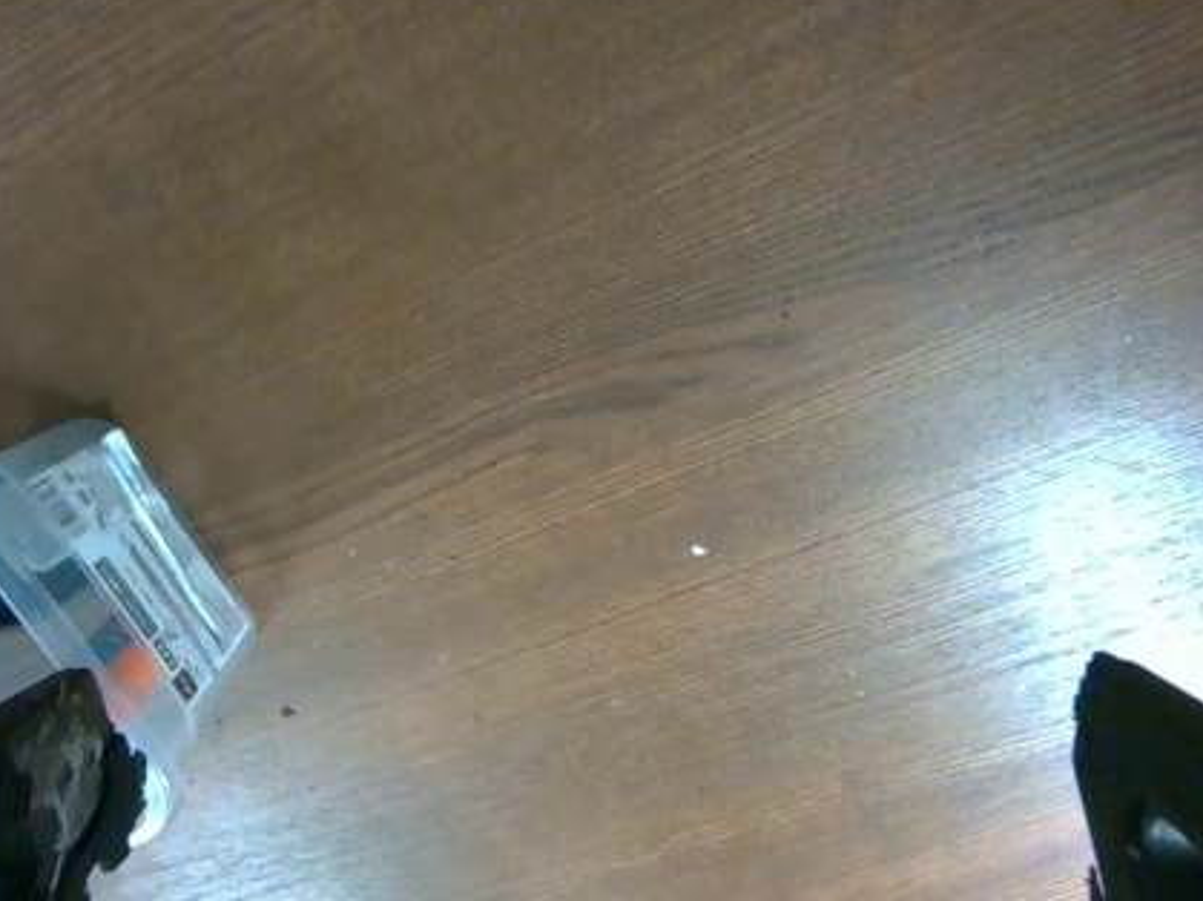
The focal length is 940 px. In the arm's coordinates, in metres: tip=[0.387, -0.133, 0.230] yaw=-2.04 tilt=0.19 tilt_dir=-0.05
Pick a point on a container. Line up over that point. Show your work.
Container: pixel (44, 538)
Spot straight below the gripper: (616, 312)
Error right in the picture ~ -0.170 m
Error up in the picture ~ -0.059 m
Picture right, in the arm's axes = (cos(yaw), sin(yaw)) = (cos(-2.04), sin(-2.04)) = (-0.452, -0.892)
Picture up, in the arm's axes = (-sin(yaw), cos(yaw)) = (0.892, -0.452)
Move = error right * picture right + error up * picture up = -0.170 * (-0.452, -0.892) + (-0.059) * (0.892, -0.452) = (0.024, 0.178) m
Goal = tip + move = (0.387, -0.133) + (0.024, 0.178) = (0.411, 0.045) m
Length of the move = sqrt(0.024**2 + 0.178**2) = 0.180 m
Lined up before moving (within 0.02 m)? 0.180 >= 0.02, so no
